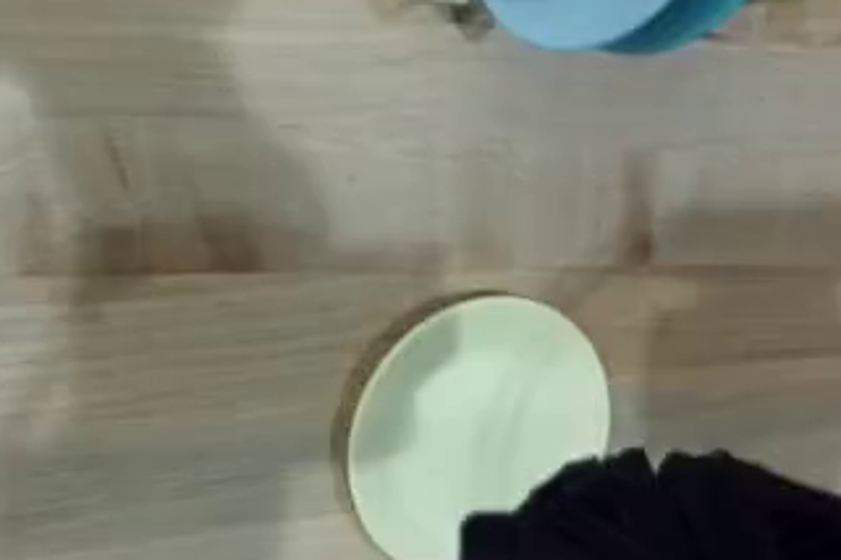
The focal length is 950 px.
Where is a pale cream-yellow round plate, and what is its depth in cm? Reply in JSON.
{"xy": [483, 399], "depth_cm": 37.4}
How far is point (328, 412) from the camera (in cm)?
34.6
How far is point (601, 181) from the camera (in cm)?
37.3
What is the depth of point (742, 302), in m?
0.424
